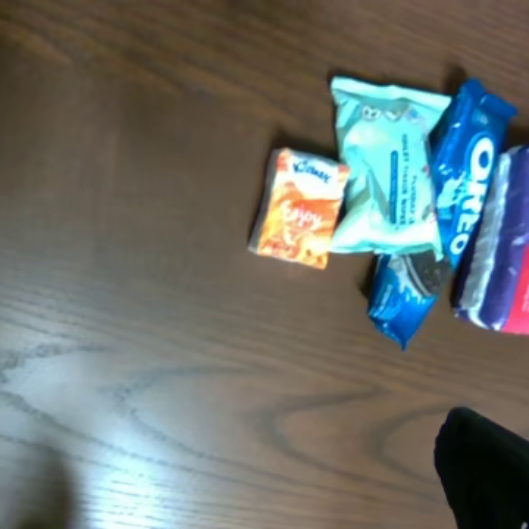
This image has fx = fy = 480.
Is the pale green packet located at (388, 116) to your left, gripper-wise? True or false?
False.
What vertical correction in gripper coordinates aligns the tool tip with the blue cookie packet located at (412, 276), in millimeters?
Down 84 mm.
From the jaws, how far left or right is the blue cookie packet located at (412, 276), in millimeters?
Right 145 mm.
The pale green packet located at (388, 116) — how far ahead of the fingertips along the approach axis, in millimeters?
258 mm.
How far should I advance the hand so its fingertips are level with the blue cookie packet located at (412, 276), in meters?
0.230 m.
